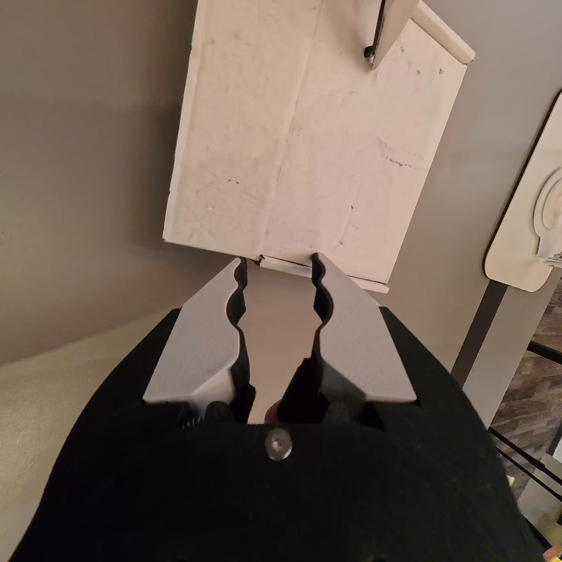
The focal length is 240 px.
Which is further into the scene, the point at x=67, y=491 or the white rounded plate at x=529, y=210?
The white rounded plate at x=529, y=210 is further away.
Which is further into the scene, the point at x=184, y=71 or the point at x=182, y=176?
The point at x=184, y=71 is further away.
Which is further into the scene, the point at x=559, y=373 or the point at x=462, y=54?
The point at x=559, y=373 is further away.
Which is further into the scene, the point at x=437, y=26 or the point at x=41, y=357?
The point at x=41, y=357 is further away.
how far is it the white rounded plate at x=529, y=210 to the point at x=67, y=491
Roughly 44.6 cm in a straight line.
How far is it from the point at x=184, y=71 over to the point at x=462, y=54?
Best guess: 16.6 cm.
